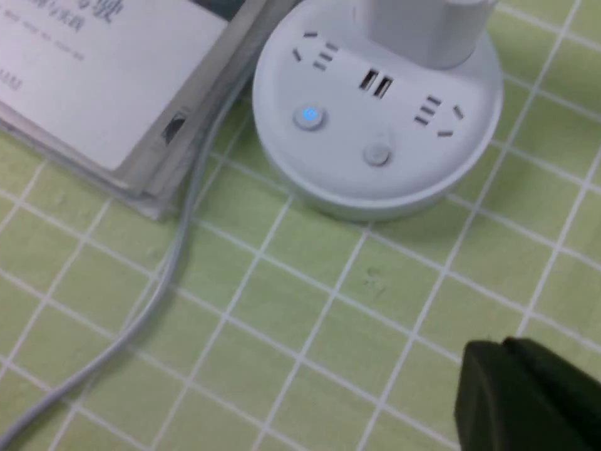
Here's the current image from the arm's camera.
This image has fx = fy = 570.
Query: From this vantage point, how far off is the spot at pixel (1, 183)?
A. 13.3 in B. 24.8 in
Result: A
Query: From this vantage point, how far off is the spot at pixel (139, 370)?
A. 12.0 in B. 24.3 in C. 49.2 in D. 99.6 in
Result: A
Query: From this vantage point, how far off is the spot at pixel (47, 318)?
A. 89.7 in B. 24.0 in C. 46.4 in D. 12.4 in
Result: D
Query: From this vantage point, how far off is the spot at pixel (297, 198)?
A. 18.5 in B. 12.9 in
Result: B
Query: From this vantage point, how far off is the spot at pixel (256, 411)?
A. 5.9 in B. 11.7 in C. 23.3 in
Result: B
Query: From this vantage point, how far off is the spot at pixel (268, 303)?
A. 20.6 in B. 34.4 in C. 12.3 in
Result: C
